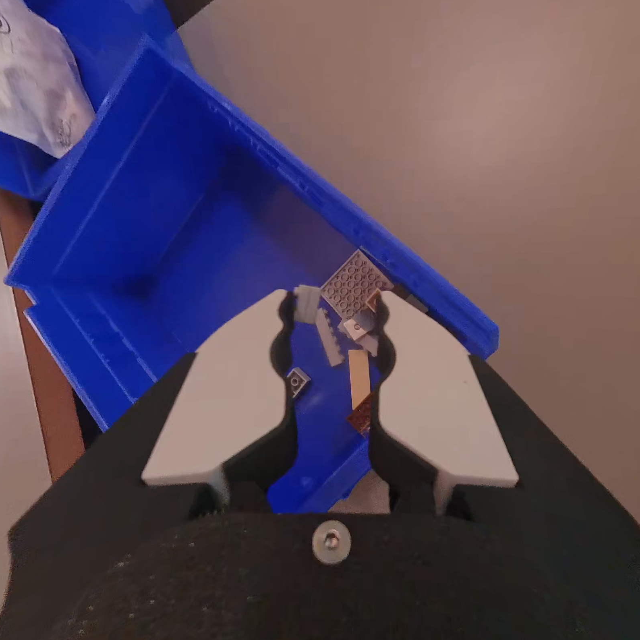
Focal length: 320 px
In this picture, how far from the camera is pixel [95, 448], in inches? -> 2.7 in
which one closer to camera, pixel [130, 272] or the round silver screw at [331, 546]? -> the round silver screw at [331, 546]
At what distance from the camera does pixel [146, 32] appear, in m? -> 0.243 m
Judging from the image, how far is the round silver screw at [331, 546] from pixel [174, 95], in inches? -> 11.9 in
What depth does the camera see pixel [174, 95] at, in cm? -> 24.8 cm
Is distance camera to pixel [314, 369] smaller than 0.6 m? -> yes
